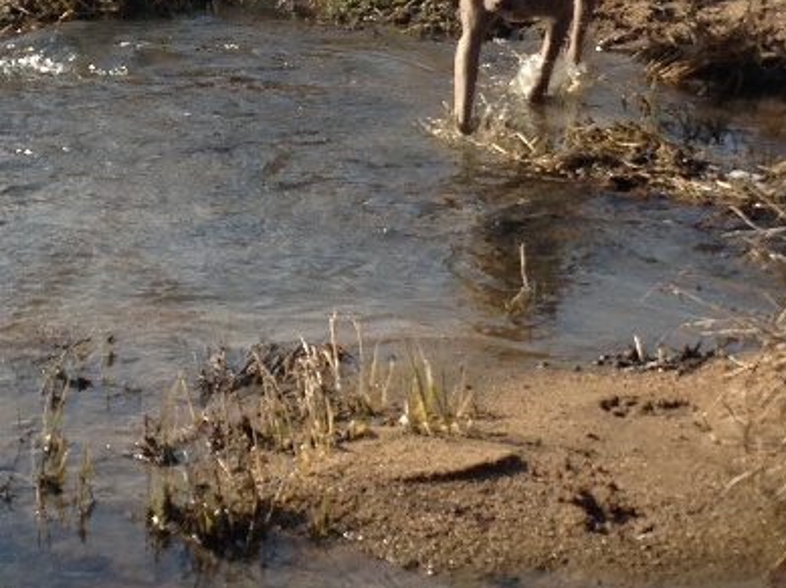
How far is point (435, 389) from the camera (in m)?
5.270
